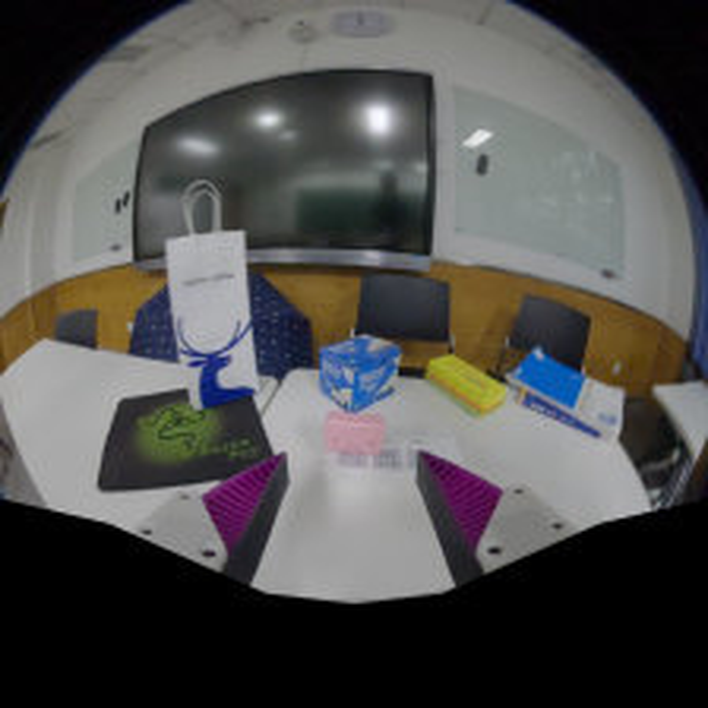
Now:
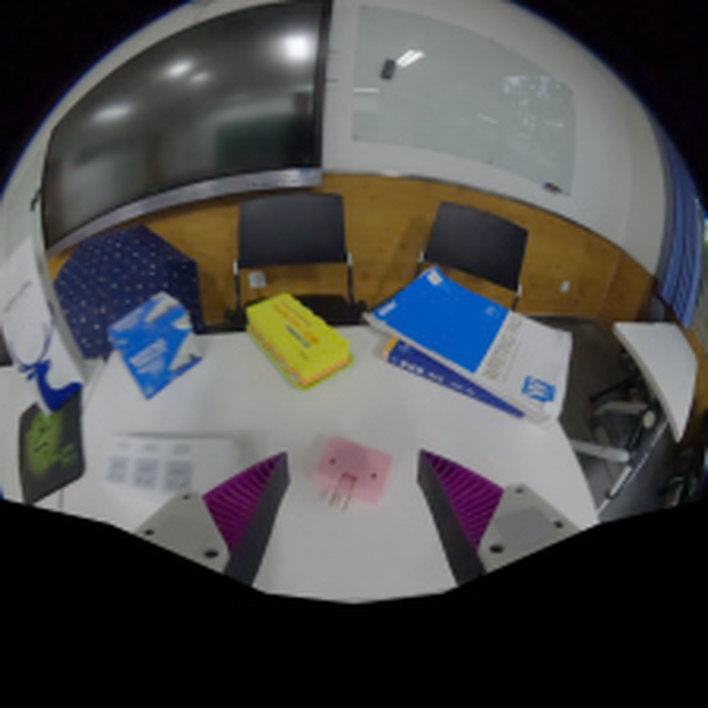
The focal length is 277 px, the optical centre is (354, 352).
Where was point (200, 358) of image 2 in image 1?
[394, 390]
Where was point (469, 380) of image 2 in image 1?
[570, 415]
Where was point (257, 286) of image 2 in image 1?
hidden
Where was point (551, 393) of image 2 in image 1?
[615, 420]
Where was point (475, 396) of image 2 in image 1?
[572, 425]
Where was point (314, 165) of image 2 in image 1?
[424, 252]
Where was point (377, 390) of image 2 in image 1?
[520, 420]
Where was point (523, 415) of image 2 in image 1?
[600, 435]
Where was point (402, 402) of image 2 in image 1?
[536, 427]
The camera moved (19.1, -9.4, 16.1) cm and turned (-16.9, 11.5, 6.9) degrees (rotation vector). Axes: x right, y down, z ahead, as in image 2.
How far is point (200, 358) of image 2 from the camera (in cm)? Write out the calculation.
Same point in image 1: (394, 390)
Lens distortion: too large to triangulate
Depth by eye ≈ 35.8 cm
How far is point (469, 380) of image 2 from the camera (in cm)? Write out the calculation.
Same point in image 1: (570, 415)
Lens distortion: too large to triangulate
Depth by eye ≈ 34.0 cm
